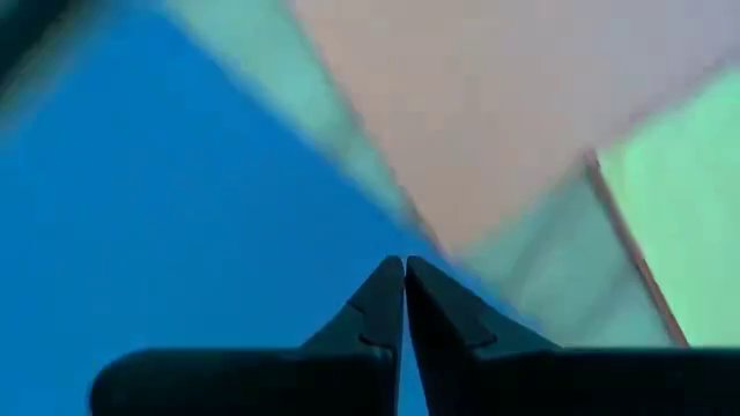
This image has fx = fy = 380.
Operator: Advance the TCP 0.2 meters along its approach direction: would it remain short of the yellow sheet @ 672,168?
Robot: No
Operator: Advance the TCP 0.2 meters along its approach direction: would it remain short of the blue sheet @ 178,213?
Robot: No
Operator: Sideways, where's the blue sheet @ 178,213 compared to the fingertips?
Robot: Left 0.111 meters
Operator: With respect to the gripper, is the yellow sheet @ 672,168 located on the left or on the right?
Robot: Right
